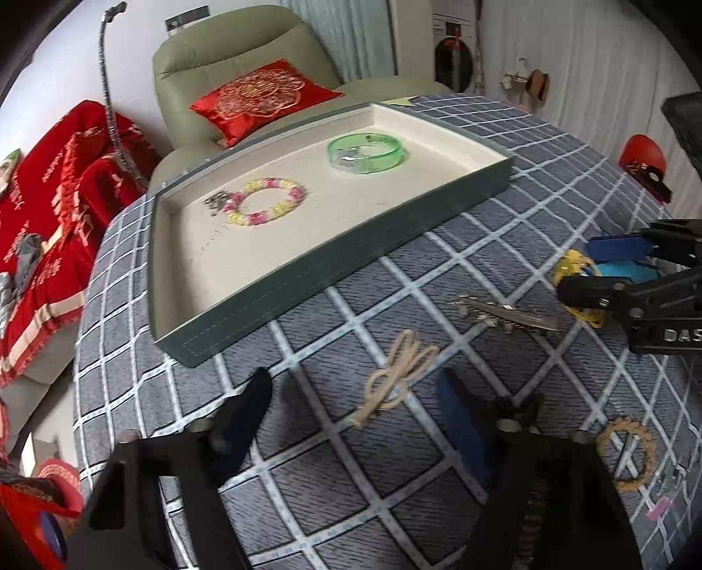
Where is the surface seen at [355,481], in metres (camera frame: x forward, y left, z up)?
(0.099, 0.000, -0.079)

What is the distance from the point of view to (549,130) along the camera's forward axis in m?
0.304

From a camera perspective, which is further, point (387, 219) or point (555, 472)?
point (387, 219)

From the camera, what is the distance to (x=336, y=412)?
0.389 feet

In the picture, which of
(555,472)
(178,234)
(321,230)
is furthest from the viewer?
(178,234)

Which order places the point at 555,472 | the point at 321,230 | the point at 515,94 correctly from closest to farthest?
the point at 555,472 < the point at 321,230 < the point at 515,94

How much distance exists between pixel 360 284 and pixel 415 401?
0.244 feet

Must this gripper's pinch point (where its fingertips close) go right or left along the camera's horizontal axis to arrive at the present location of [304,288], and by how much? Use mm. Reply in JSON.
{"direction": "left", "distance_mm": 27}

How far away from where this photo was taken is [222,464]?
0.061 metres

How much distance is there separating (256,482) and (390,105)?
1.225 ft

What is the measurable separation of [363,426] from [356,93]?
3.147 feet

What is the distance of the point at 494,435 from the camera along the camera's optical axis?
6.5cm

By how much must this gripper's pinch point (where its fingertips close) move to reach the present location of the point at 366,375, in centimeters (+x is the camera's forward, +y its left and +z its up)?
(-0.3, -0.6, -0.2)

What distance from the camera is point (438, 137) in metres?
0.237

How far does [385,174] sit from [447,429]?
8.10 inches

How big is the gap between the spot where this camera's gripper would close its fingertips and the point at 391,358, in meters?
0.020

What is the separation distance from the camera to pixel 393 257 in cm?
16.9

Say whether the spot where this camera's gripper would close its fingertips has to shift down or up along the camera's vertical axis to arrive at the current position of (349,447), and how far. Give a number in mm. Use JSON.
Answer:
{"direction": "down", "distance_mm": 32}

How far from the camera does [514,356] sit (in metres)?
0.122

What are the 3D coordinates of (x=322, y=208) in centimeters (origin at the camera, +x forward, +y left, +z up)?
(20.1, 2.4, 7.0)

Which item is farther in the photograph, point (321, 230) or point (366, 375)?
point (321, 230)

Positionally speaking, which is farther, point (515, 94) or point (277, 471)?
point (515, 94)

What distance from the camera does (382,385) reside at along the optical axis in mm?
124

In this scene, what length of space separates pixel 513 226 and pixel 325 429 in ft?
0.614

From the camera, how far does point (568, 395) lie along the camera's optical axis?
0.103 m

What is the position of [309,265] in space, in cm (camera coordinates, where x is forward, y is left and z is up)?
(13.6, 2.3, 1.8)

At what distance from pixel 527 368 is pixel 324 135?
316 millimetres
